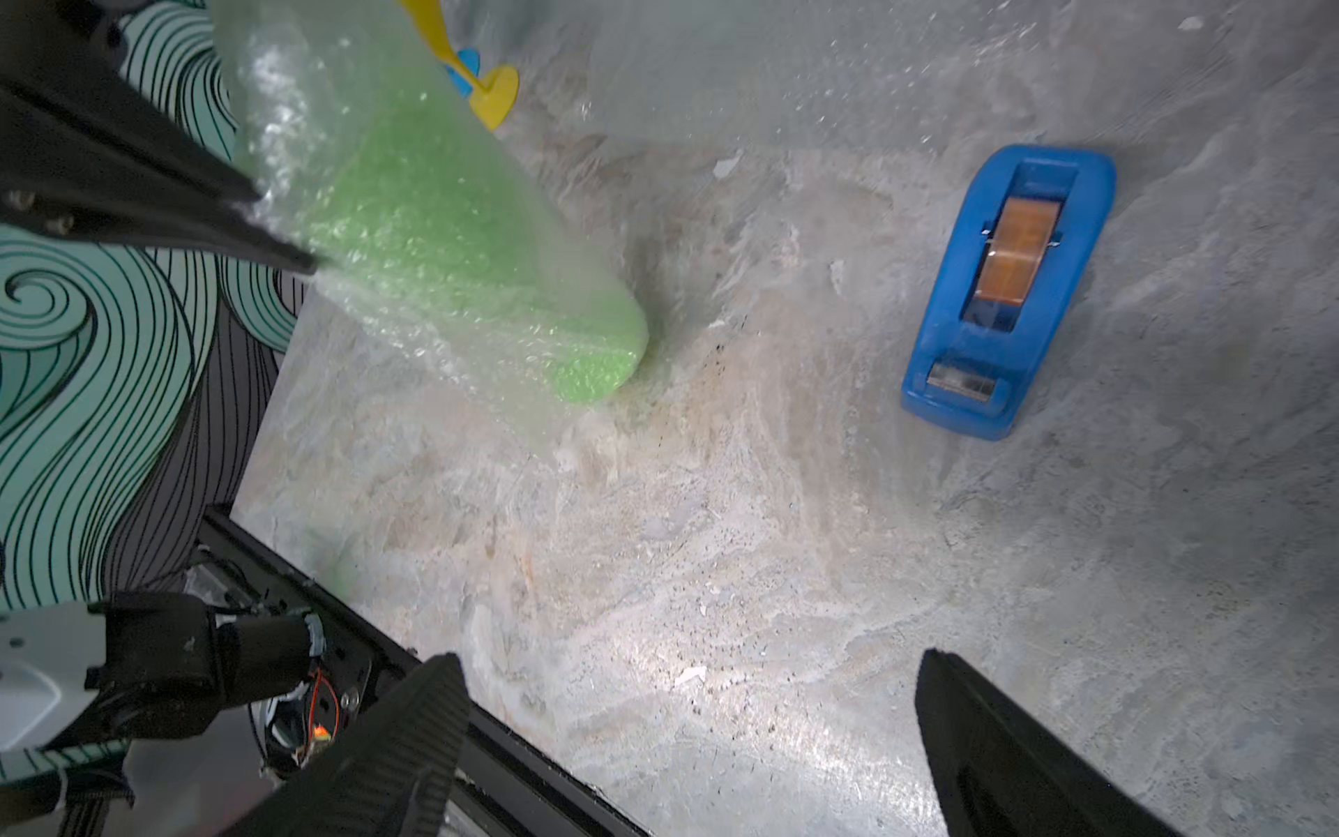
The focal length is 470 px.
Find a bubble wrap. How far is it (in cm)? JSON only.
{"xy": [457, 268], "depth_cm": 18.7}
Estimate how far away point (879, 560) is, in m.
0.246
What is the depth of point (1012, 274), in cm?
20.3
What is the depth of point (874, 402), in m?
0.264
